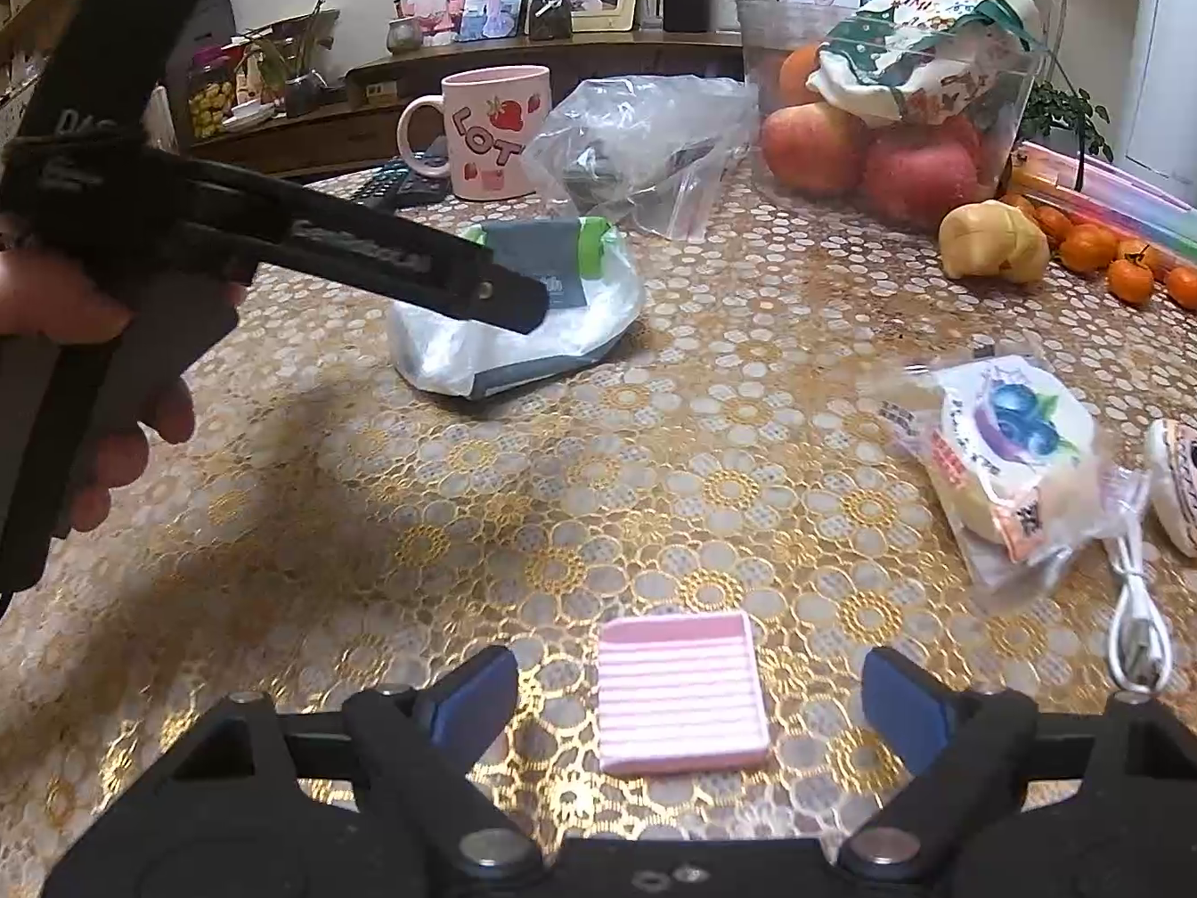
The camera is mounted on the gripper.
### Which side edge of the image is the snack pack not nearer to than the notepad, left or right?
left

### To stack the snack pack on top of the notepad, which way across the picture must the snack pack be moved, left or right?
left

